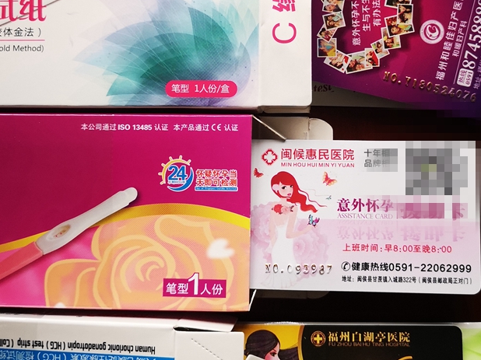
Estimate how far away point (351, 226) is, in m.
0.233
